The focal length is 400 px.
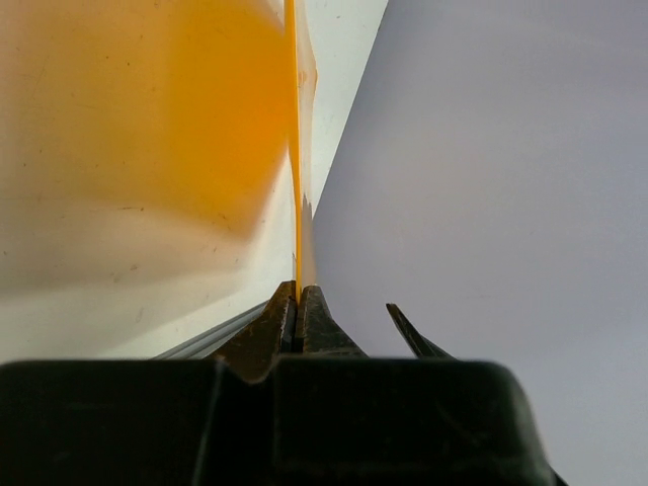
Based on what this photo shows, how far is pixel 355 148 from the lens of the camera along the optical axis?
62.3 cm

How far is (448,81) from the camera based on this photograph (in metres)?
0.561

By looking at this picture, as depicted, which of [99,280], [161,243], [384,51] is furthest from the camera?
[384,51]

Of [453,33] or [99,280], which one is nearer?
[99,280]

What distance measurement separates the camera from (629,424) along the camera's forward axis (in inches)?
21.59

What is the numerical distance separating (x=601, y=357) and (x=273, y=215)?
49.2cm

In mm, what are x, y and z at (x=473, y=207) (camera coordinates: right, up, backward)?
(229, 58, -577)

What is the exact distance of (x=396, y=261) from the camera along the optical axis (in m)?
0.632

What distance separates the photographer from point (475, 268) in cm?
59.0

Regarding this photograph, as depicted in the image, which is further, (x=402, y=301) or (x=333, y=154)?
(x=402, y=301)

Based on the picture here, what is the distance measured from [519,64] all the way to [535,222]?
21.4 centimetres

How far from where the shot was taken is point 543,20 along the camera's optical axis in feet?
1.673

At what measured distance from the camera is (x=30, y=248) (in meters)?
0.221

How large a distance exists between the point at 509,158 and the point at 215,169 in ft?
1.370

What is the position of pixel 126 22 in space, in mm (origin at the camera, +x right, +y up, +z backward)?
(-104, 123, -215)

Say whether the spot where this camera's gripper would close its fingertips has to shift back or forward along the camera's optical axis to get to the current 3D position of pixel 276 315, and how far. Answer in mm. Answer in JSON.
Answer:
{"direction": "back", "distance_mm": 43}

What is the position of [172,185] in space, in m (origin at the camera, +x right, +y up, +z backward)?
(-0.109, 0.046, -0.301)

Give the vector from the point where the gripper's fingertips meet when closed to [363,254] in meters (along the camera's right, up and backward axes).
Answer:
(0.083, 0.004, -0.500)

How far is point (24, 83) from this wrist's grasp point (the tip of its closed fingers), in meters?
0.165

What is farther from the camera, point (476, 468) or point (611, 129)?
point (611, 129)

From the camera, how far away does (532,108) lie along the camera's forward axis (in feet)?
1.739

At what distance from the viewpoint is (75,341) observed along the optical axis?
0.280 metres

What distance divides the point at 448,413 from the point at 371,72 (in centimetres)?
63.0

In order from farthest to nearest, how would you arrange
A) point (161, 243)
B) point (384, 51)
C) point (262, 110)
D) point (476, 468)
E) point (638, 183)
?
point (384, 51)
point (638, 183)
point (262, 110)
point (161, 243)
point (476, 468)

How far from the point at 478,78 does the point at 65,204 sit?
53.2cm

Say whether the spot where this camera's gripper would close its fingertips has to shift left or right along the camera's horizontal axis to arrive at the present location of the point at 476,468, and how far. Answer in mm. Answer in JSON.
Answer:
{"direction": "right", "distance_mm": 17}

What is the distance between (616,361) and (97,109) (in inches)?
26.26
